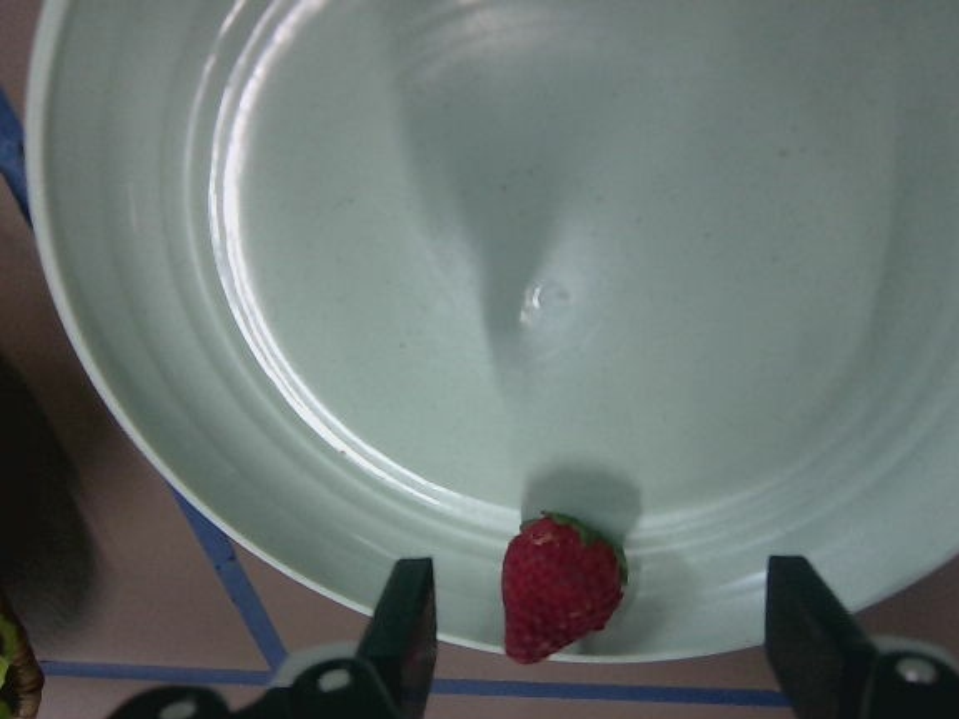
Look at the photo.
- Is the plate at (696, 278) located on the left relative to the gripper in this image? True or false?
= false
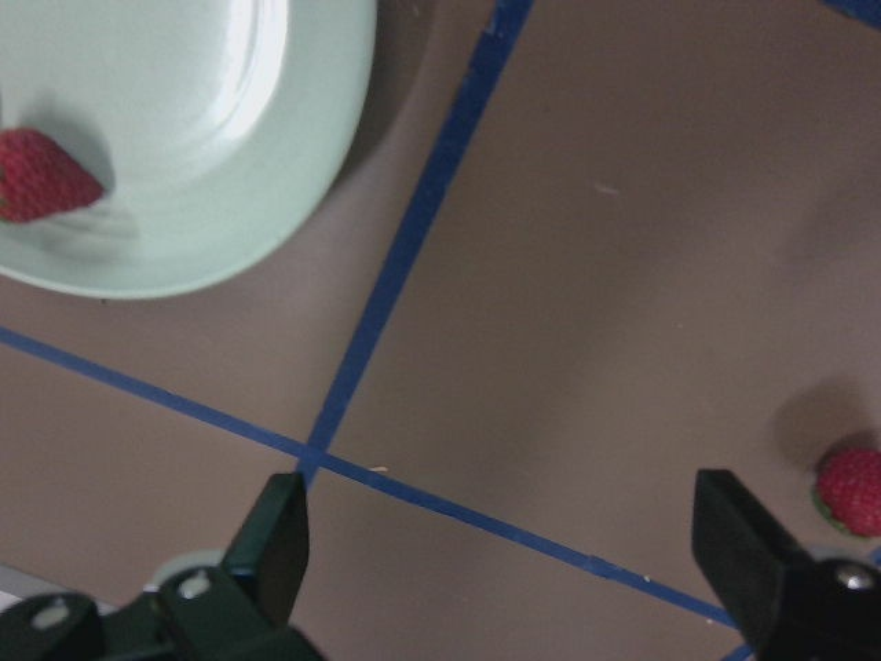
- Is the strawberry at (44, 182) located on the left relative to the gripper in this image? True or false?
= true
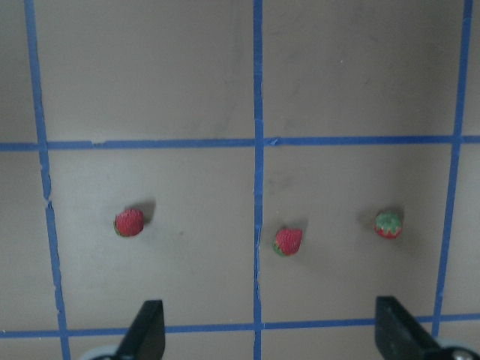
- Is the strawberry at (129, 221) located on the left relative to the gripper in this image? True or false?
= true
